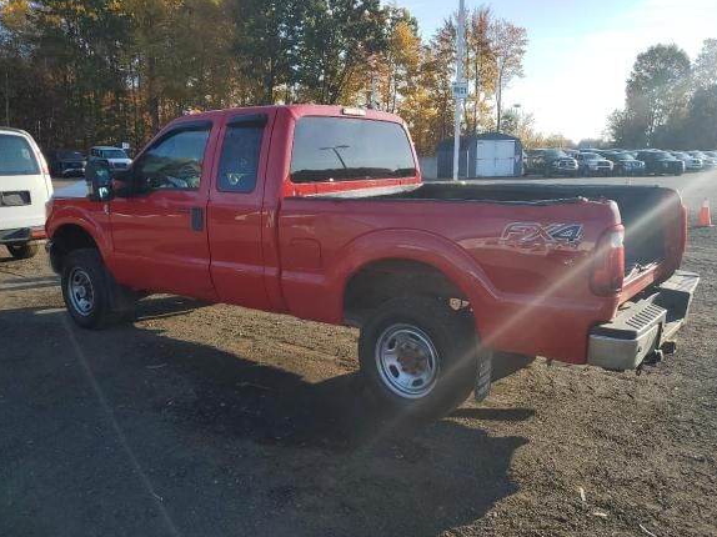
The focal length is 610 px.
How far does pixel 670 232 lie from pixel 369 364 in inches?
102

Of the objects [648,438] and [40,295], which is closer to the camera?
[648,438]

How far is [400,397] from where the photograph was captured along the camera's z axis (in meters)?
4.07

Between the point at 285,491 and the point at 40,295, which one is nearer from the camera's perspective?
the point at 285,491

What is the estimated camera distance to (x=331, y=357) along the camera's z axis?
531cm

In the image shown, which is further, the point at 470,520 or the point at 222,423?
the point at 222,423

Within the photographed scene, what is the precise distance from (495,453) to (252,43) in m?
36.7

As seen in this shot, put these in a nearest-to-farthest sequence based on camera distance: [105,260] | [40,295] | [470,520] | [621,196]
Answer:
[470,520]
[621,196]
[105,260]
[40,295]

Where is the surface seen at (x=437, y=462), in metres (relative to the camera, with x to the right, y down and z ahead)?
(0.47, 1.14, 3.54)

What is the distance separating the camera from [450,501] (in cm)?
313

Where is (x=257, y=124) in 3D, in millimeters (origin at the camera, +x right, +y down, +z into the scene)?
(-771, -1108, 4703)

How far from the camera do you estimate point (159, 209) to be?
17.3 ft

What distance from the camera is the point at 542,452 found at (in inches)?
143

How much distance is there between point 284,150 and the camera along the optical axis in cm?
456

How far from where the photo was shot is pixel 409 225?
3.82m

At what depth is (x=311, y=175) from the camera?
481cm

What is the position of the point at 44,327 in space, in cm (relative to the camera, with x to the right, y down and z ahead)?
(-324, 61, 634)

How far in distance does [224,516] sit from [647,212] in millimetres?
3800

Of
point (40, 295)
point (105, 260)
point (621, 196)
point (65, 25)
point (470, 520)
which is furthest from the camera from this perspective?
point (65, 25)

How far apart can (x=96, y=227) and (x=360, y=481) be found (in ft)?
13.0

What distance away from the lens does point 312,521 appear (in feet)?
9.82

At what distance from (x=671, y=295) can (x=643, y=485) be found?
161 centimetres

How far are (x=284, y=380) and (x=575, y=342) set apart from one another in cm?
238
